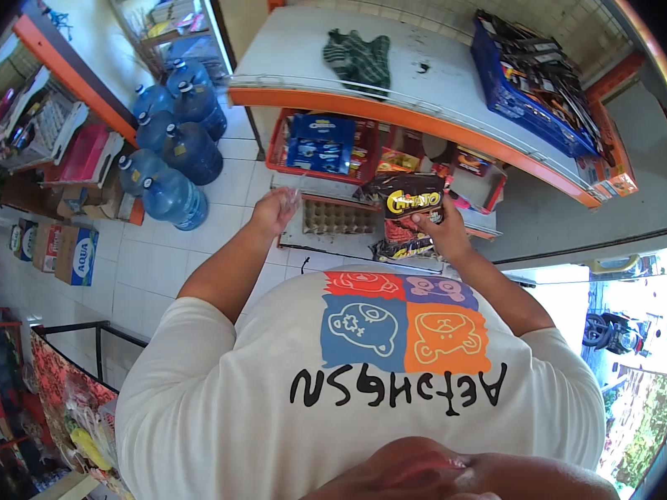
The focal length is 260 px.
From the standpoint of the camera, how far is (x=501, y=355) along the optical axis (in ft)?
0.585

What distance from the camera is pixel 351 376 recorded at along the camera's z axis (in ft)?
0.573

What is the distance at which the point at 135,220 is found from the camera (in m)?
1.310

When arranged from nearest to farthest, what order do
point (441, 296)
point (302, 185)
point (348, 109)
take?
point (441, 296) < point (348, 109) < point (302, 185)

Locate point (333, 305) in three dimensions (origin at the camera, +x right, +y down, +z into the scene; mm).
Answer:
(0, 49, 223)

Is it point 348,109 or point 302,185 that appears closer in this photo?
point 348,109

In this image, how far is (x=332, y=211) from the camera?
126.3cm

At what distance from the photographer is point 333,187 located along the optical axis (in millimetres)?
837

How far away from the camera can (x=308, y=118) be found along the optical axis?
679 mm

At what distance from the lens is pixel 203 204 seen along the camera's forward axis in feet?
4.322

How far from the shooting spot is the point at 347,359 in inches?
7.27

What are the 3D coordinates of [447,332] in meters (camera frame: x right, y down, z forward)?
(0.100, 0.072, 0.201)

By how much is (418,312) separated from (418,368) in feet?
0.179

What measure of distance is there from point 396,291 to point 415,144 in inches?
30.75

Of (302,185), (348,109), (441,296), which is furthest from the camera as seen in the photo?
(302,185)

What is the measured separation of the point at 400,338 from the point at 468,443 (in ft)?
0.352

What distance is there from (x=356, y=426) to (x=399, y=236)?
1.196 ft

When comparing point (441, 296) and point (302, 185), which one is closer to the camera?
point (441, 296)

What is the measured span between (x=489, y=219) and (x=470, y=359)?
907 millimetres

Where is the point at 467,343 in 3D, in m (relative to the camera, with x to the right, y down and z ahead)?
(0.118, 0.081, 0.191)

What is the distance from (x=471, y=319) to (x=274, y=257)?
1207mm

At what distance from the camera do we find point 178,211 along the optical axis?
1.102 meters
